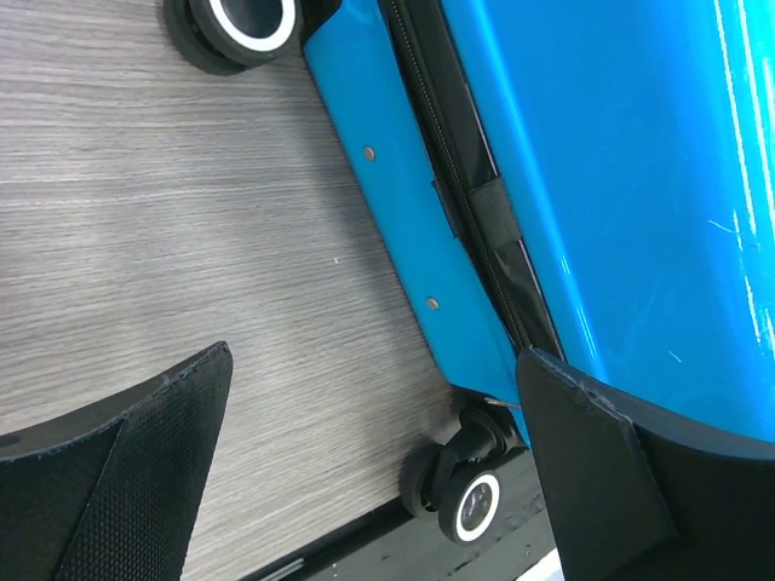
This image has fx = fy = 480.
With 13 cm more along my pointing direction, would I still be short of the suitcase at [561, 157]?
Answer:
No.
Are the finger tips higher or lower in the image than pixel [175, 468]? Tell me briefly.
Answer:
The finger tips are higher in the image.
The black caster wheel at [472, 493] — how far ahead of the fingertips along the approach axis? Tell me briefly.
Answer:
Approx. 1.7 cm.
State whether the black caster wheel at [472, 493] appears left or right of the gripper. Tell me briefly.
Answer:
My answer: right.
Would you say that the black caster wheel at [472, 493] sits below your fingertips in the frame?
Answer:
Yes.
